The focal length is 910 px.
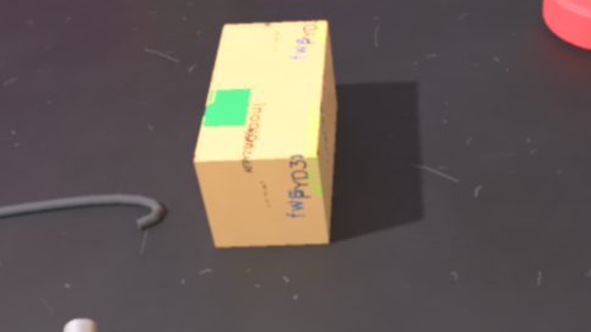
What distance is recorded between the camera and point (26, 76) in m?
0.715

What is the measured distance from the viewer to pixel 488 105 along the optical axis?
63.0 centimetres

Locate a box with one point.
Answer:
(270, 136)

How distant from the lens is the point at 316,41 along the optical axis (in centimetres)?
58.4

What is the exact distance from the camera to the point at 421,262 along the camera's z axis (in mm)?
534

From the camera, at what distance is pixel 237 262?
1.810ft

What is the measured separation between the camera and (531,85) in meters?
0.642

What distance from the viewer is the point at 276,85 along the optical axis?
0.555m

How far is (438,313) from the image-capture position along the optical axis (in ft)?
1.662
